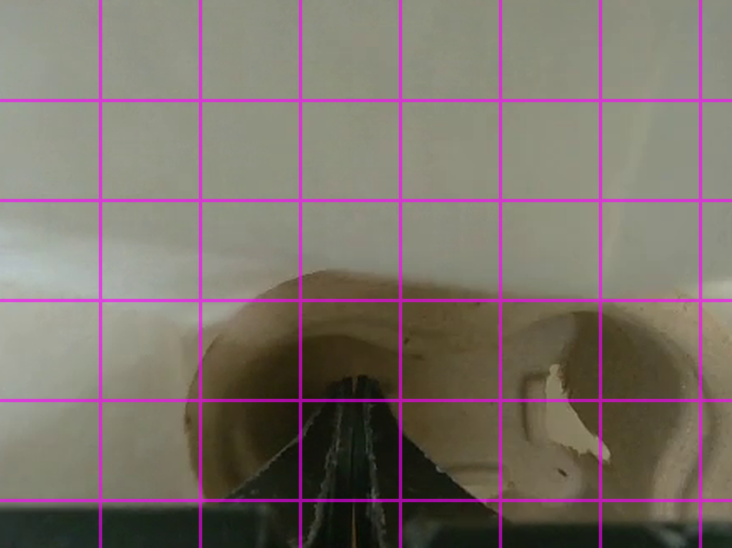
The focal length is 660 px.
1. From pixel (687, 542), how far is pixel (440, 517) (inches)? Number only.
0.5
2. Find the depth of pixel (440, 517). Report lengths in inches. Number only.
1.3
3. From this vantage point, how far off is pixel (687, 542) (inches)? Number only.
1.3
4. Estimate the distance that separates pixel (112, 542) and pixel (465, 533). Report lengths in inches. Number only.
0.7
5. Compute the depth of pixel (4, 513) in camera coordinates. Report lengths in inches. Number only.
1.3
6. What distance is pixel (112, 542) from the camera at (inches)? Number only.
1.3
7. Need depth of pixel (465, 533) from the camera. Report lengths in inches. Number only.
1.3
